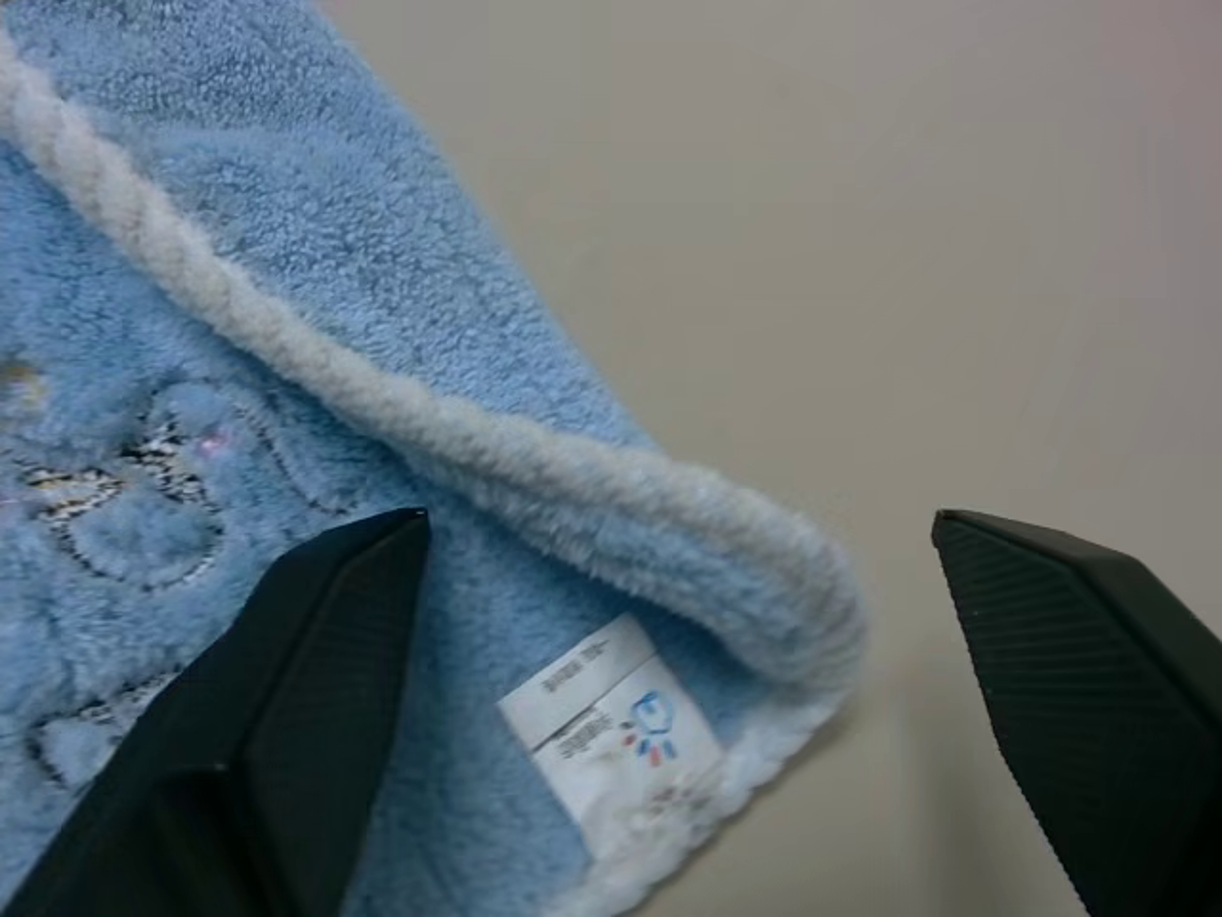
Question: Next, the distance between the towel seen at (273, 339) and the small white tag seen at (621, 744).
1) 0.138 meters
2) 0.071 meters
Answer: 2)

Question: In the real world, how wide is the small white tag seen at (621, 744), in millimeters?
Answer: 22 millimeters

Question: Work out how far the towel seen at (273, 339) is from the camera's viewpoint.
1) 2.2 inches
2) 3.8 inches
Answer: 2)

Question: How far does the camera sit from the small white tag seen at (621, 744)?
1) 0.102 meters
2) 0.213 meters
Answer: 1)

